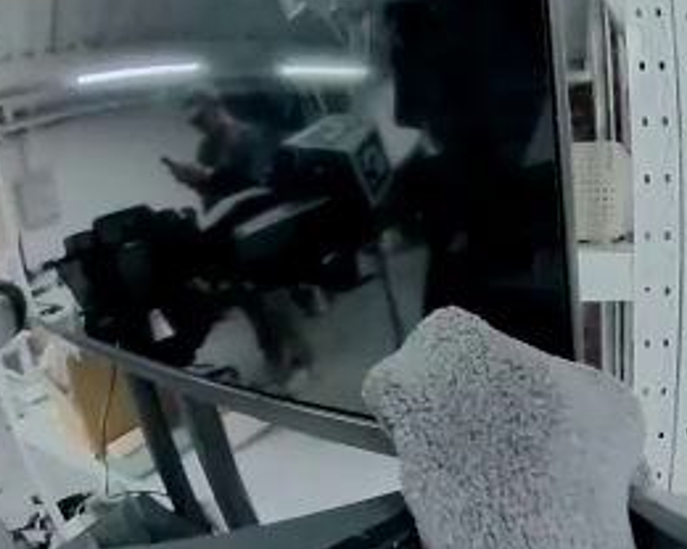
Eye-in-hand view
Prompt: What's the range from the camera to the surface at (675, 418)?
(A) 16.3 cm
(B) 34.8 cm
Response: (B) 34.8 cm

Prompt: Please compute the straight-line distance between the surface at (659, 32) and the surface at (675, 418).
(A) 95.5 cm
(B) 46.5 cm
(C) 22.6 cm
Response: (B) 46.5 cm

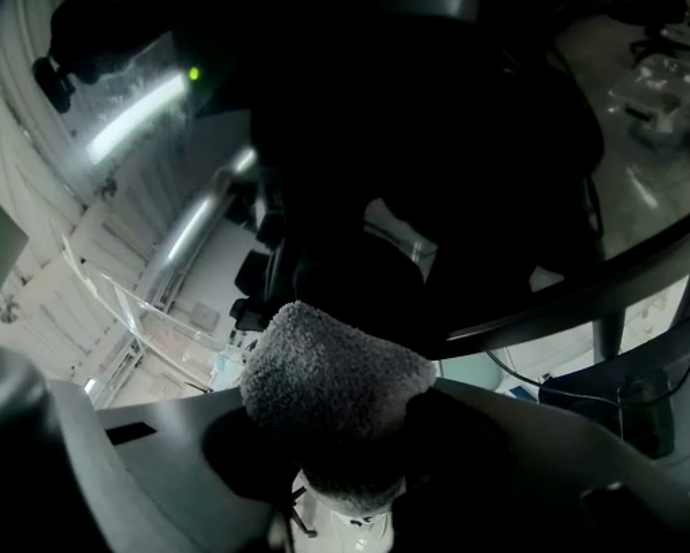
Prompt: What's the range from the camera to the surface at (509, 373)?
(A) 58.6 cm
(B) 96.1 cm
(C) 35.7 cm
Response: (C) 35.7 cm

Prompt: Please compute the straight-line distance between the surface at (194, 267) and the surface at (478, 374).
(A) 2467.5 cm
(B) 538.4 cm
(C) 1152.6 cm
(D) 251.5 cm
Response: (B) 538.4 cm

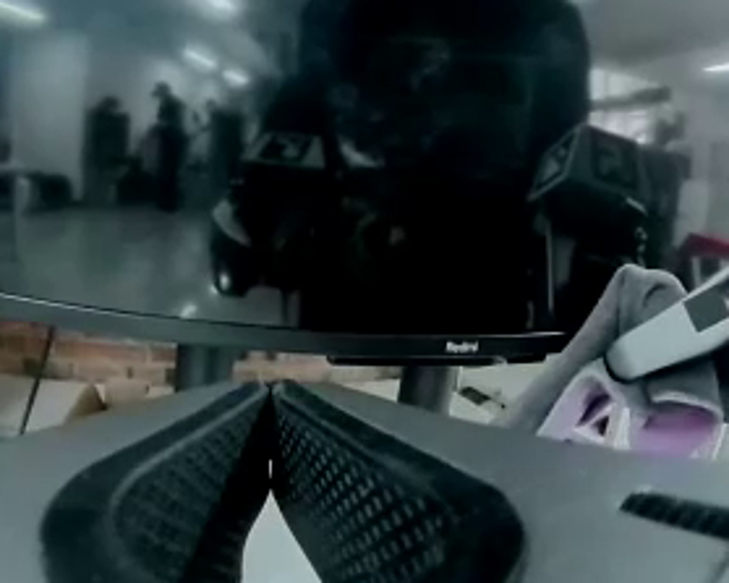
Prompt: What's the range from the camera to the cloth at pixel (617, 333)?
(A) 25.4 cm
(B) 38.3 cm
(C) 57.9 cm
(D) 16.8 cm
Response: (A) 25.4 cm

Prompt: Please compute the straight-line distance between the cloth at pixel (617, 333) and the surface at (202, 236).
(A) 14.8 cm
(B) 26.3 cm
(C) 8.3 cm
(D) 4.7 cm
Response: (B) 26.3 cm

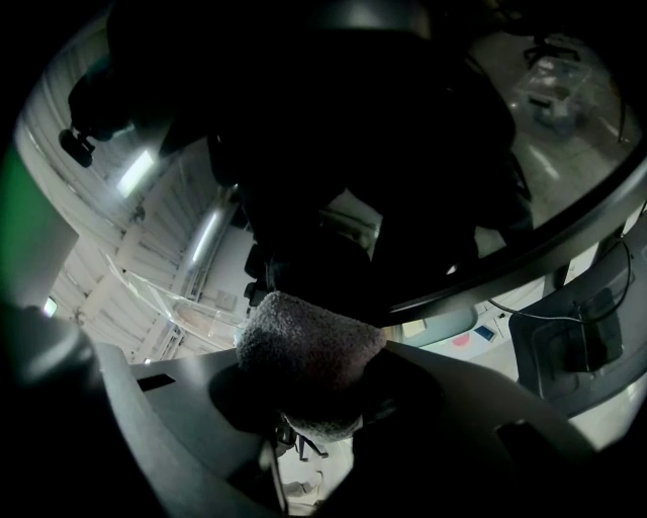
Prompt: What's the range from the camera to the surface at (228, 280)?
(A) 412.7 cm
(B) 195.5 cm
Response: (A) 412.7 cm

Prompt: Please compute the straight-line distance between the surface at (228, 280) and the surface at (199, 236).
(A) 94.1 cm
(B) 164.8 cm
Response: (B) 164.8 cm

